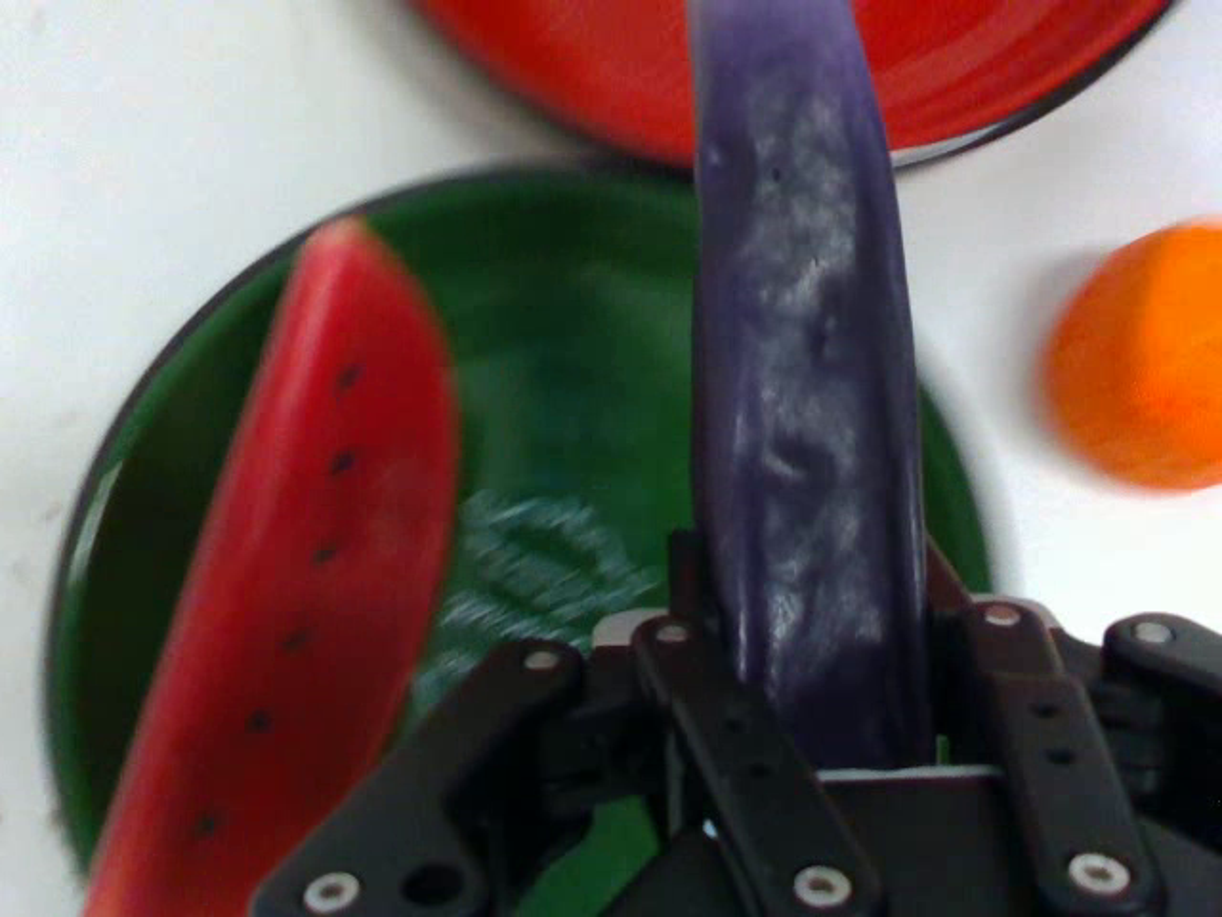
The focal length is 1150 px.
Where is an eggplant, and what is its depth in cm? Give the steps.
Pixel: (804, 425)
Opposite edges: (695, 388), (916, 378)
Size in the image = sqrt((916 - 695)**2 + (388 - 378)**2) = 221 px
Actual size ~ 3.2 cm
Distance from the camera = focal length * actual size / size in the image = 1150 * 3.2 / 221 = 16.7 cm
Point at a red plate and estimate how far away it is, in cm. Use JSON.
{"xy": [961, 65], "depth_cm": 30.1}
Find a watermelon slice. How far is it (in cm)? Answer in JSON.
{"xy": [298, 631], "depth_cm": 23.6}
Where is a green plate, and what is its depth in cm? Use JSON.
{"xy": [558, 272], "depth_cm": 28.7}
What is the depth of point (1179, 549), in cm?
30.2
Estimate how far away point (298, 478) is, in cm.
22.7
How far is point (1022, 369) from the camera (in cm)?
30.6
